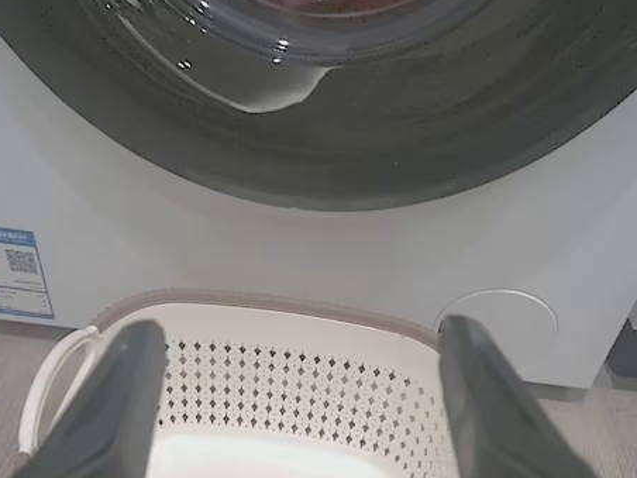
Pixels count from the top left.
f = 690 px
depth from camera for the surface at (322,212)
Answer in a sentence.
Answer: The depth at the surface at (322,212) is 58.7 centimeters.
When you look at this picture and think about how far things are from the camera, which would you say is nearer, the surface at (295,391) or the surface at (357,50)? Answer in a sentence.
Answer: Out of the surface at (295,391) and the surface at (357,50), closest to the camera is the surface at (357,50).
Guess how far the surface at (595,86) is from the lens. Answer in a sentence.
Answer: Seen from the camera, the surface at (595,86) lies at a depth of 45.3 centimeters.
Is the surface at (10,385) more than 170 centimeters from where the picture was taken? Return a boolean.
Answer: false
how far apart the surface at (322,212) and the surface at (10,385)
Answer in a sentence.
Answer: The Euclidean distance from the surface at (322,212) to the surface at (10,385) measures 36.7 centimeters.
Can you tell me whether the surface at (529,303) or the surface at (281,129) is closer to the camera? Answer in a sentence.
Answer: Of the surface at (529,303) and the surface at (281,129), the one in front from the camera's view is the surface at (281,129).
